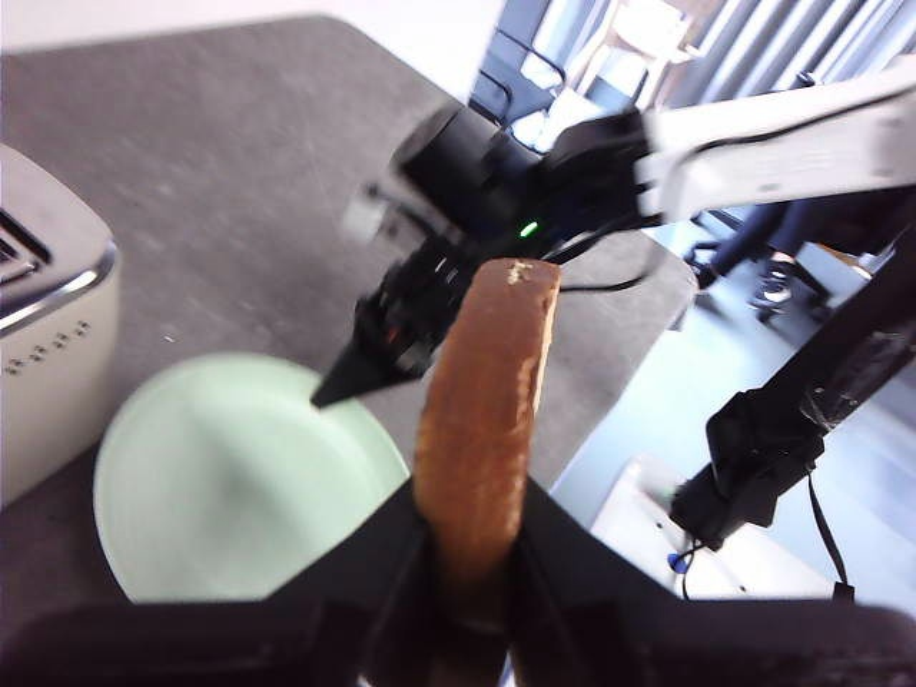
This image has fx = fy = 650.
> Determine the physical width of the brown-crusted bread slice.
Around 1.6 cm.
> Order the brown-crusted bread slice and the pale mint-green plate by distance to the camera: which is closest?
The brown-crusted bread slice.
